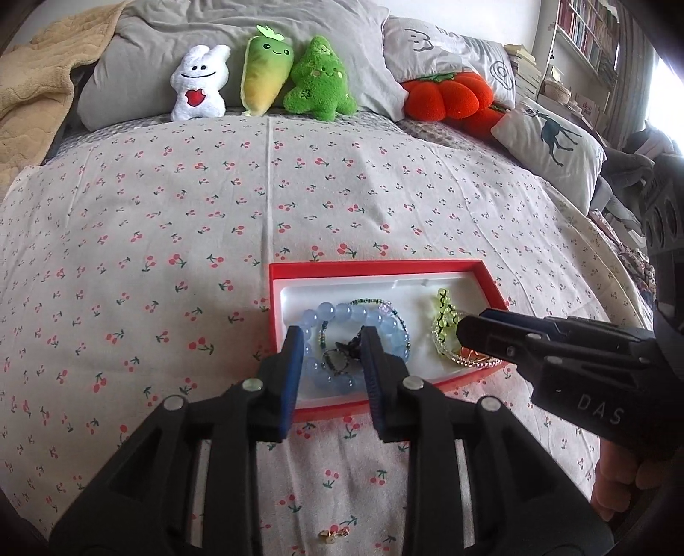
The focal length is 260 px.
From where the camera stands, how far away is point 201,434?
6.2 centimetres

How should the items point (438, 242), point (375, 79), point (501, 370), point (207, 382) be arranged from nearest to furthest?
point (207, 382) < point (501, 370) < point (438, 242) < point (375, 79)

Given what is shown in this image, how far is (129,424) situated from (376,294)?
0.20 meters

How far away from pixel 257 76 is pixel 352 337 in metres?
0.50

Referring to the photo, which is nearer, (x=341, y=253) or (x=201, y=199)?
(x=341, y=253)

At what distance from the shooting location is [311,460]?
13.3 centimetres

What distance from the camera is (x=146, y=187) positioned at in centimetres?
25.3

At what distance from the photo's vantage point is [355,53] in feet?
1.59

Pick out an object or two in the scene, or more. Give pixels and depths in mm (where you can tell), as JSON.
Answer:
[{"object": "blue bead bracelet", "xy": [343, 314]}, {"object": "red tray", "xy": [376, 267], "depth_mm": 183}]

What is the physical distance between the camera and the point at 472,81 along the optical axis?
0.58 m

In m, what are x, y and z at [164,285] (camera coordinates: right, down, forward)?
(-0.139, 0.014, 0.189)

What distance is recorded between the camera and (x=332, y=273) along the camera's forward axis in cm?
17.9

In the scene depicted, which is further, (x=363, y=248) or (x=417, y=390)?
(x=363, y=248)

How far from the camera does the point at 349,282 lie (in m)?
0.18

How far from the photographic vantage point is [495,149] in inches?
25.15

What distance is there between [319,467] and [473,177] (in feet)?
1.62

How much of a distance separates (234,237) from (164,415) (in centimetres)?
19.7

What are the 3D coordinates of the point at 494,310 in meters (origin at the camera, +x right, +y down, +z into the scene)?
(0.104, 0.026, 0.143)
